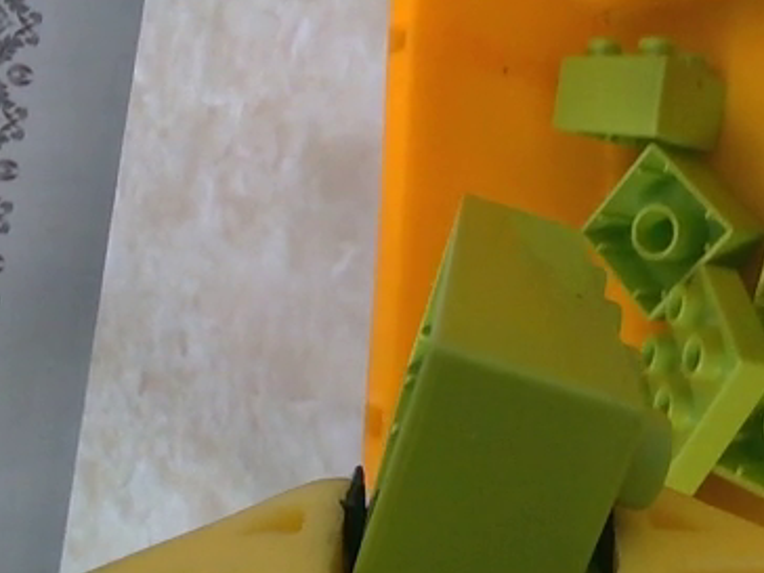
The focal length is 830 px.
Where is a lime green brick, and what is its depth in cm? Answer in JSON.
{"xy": [502, 506], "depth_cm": 7.4}
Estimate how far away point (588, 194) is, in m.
0.232
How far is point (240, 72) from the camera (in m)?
0.402
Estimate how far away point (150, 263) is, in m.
0.451
